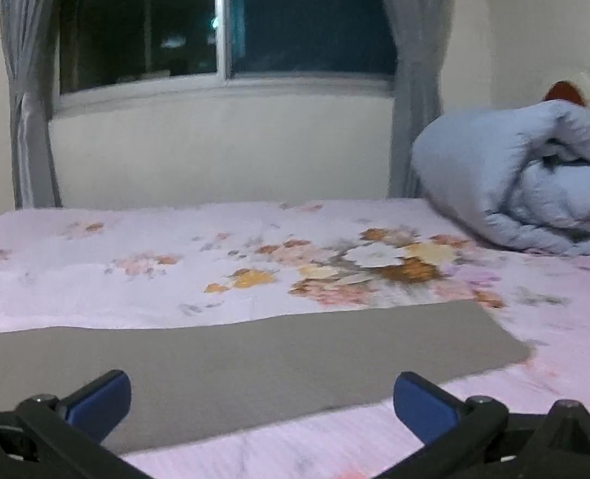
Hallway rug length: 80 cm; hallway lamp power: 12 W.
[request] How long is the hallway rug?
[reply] 80 cm
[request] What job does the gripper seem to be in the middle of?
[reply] Probably handling or folding the flat grey-brown cloth
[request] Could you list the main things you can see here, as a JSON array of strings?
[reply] ["window", "curtains", "wall", "floral bed sheet", "grey-brown cloth", "rolled-up duvet", "gripper fingers"]
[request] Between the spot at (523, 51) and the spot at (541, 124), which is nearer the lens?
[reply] The spot at (541, 124).
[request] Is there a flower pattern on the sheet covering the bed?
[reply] Yes, there is.
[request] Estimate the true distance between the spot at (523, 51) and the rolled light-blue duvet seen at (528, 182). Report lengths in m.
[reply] 1.00 m.
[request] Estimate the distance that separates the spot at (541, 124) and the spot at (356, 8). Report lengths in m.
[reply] 1.25 m.
